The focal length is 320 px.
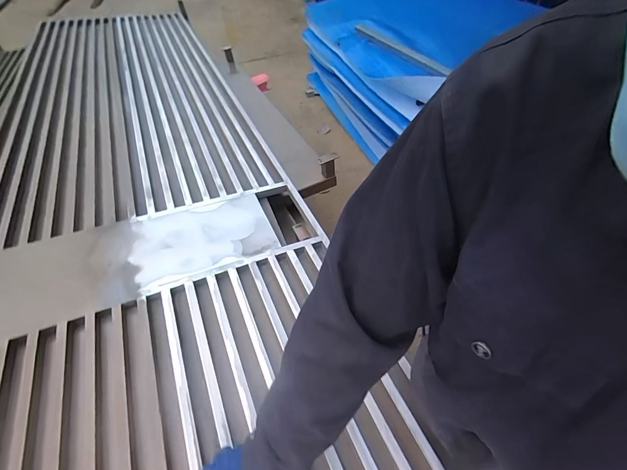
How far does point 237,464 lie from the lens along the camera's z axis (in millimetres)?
469

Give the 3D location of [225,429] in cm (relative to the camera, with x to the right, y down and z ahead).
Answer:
(-16.6, 36.7, 59.9)

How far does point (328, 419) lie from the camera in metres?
0.422

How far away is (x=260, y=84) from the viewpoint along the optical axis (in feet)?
6.864

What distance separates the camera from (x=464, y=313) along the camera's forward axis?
24.5cm

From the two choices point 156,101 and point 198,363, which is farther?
point 156,101

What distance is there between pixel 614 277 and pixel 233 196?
971 millimetres

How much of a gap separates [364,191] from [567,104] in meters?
0.177

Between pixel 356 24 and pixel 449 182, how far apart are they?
106.67 inches

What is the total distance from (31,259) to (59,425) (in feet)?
1.327

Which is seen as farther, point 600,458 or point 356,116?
point 356,116

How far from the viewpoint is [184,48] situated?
2.054 metres

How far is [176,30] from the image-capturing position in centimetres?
219.5

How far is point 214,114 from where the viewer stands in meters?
1.404

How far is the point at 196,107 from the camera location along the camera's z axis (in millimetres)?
1452

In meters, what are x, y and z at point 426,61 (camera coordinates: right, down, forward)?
(0.728, -1.113, 2.039)

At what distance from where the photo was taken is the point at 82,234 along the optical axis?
2.903 ft

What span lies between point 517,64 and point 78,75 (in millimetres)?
2852

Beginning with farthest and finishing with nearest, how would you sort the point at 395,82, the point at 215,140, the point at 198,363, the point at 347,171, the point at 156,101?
the point at 347,171 → the point at 395,82 → the point at 156,101 → the point at 215,140 → the point at 198,363

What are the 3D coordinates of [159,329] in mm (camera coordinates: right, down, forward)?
(-374, 229, 770)

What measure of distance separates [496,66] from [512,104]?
0.026m

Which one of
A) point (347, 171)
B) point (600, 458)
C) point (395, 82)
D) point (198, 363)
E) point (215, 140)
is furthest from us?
point (347, 171)
